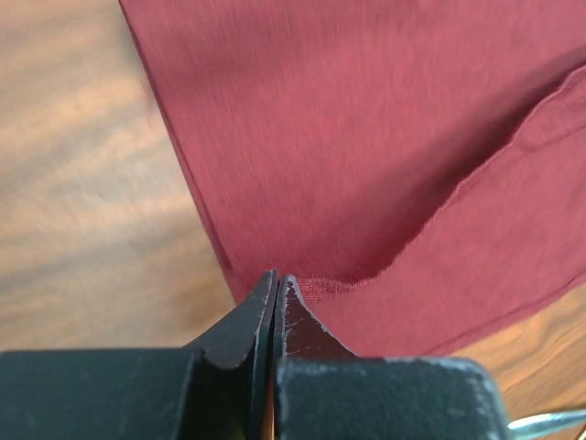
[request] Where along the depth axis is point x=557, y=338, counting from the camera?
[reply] 277 mm
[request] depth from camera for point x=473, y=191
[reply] 245 mm
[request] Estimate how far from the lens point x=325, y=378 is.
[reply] 32 mm
